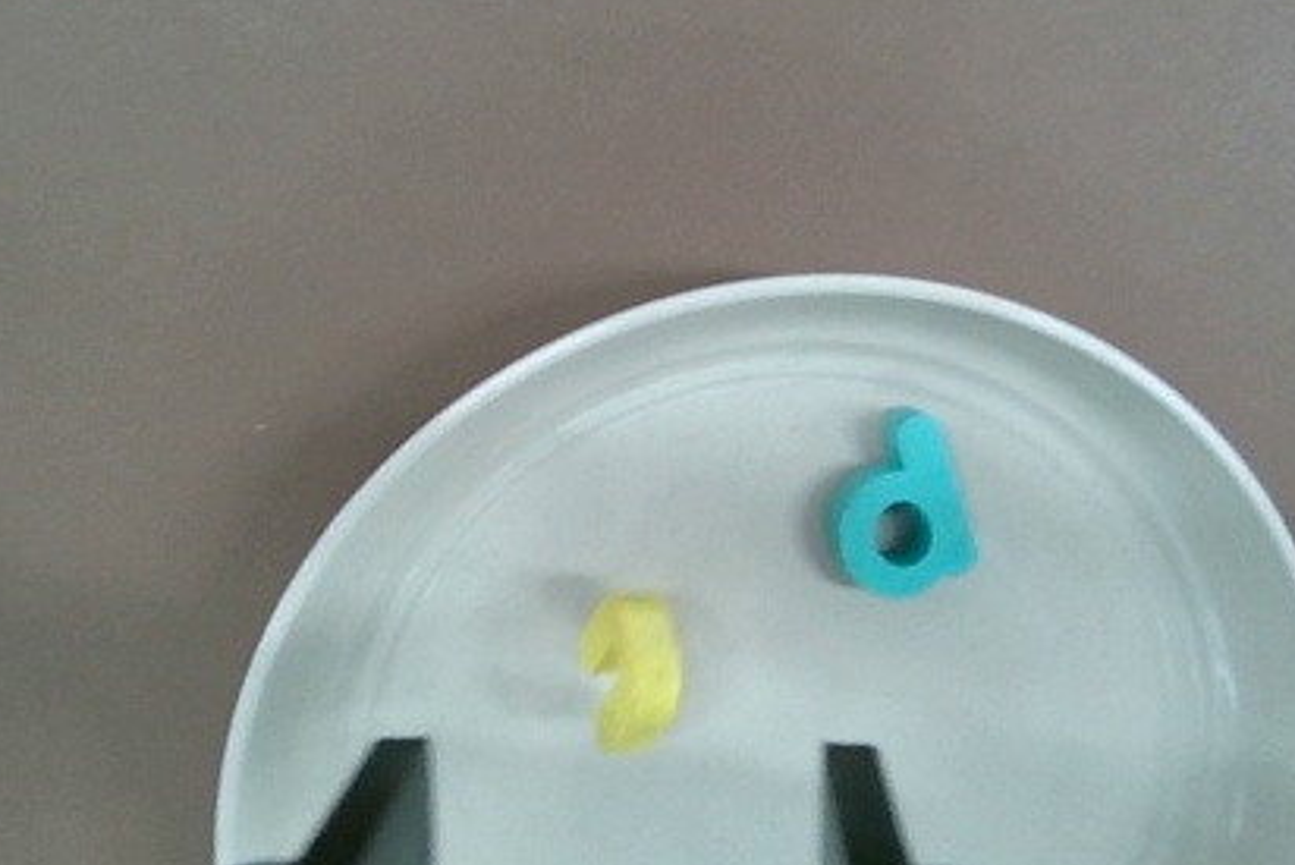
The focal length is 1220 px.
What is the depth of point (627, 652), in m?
0.215
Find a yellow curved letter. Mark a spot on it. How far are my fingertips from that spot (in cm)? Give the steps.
Where the fingertips would meet: pixel (632, 809), depth ≈ 16.4 cm
Yellow curved letter: pixel (633, 674), depth ≈ 21.4 cm
Ahead = object depth − fingertip depth = 21.4 − 16.4 = 5.0 cm
Right of the fingertips ≈ -0.3 cm
Down from the fingertips ≈ -0.6 cm
Distance = √(ahead² + right² + down²) = √(5.0² + (-0.3)² + (-0.6)²) = 5.0 cm
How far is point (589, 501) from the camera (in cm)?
21.3
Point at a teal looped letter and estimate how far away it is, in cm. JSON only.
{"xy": [900, 514], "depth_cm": 22.1}
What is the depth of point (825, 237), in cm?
21.6
